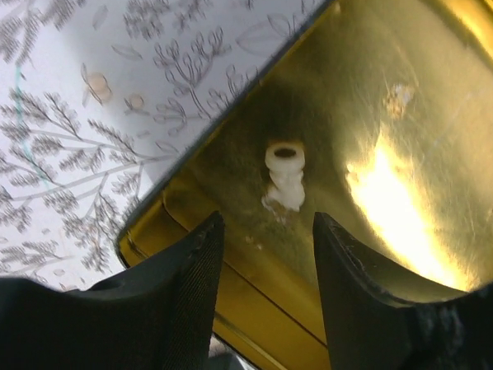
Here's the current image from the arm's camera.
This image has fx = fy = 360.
left shift needed to align gripper with the gold tin @ (436, 96)?
a) Yes
b) No
Answer: b) No
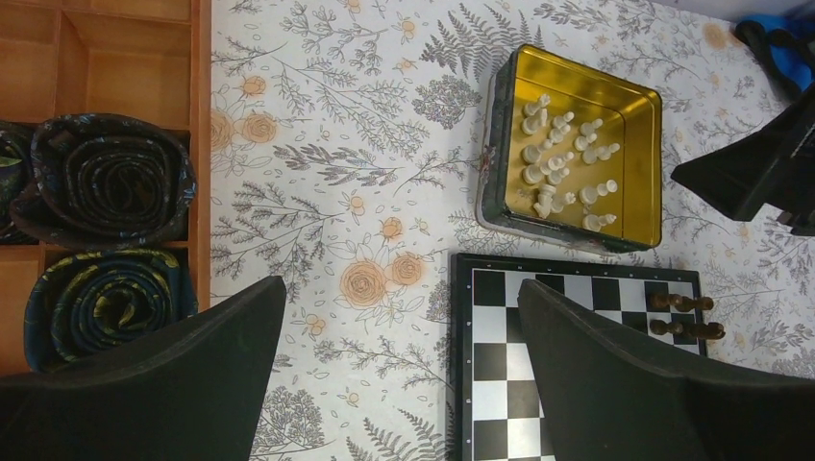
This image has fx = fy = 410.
left shift needed to align gripper with the cloth @ (109, 196)?
a) Yes
b) No
Answer: a) Yes
